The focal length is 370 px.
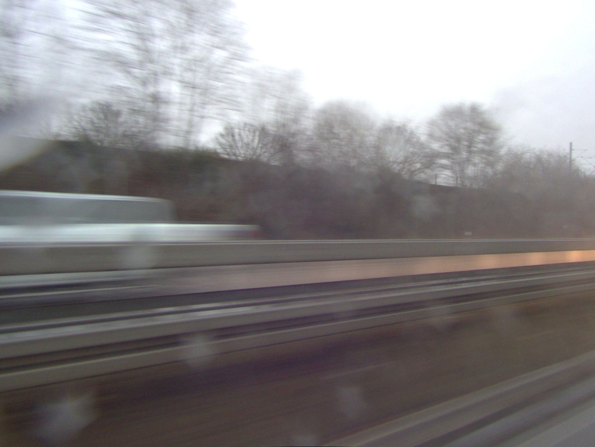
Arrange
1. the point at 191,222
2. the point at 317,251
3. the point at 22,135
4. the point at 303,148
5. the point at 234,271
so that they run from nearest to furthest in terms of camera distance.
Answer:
the point at 234,271, the point at 317,251, the point at 191,222, the point at 22,135, the point at 303,148

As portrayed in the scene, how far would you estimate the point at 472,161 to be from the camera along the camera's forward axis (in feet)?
119

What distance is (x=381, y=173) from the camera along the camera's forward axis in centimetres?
2806

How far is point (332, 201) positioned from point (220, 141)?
8.37 meters

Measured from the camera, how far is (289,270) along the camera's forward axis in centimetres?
348

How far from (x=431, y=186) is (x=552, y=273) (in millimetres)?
26570

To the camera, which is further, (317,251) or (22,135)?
(22,135)

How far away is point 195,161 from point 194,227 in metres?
18.1

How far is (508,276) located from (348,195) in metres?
19.2

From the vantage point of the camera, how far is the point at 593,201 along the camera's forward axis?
1073cm

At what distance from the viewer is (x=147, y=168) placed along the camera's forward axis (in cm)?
2059

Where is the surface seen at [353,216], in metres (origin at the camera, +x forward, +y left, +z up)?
(24.28, -3.72, 0.46)

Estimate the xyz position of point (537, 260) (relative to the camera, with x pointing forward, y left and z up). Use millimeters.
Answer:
(6813, -4601, -686)

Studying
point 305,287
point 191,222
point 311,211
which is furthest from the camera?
point 311,211

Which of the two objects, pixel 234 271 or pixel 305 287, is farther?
pixel 305 287

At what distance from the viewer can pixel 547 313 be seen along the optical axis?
5.56 meters

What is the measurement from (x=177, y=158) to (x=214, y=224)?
15.8 m

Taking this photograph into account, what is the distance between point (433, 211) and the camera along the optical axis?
104 ft

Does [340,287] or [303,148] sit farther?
[303,148]

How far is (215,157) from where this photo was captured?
24.5 meters

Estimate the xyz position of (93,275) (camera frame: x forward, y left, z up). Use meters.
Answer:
(2.65, 1.44, -0.35)

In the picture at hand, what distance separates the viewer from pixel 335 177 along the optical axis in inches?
954

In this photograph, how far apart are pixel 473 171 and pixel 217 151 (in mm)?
22843
